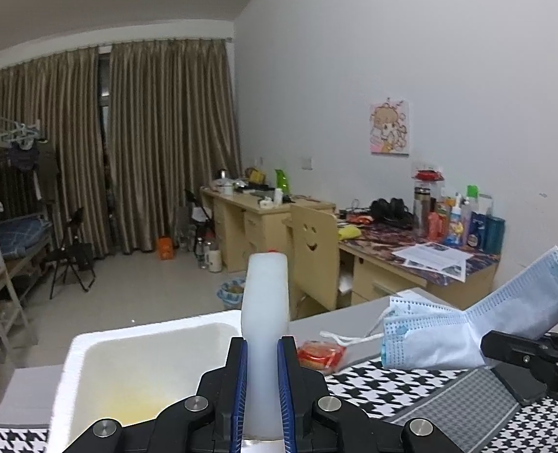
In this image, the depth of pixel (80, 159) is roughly 10 ft.
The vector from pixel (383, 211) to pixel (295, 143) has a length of 4 ft.
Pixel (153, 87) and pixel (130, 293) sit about 8 ft from each other.
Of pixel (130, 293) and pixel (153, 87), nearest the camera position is pixel (130, 293).
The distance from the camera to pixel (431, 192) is 4 ft.
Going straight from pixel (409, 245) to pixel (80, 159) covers 12 ft.
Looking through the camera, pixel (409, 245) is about 4 ft away.
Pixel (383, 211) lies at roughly 5 ft from the camera.
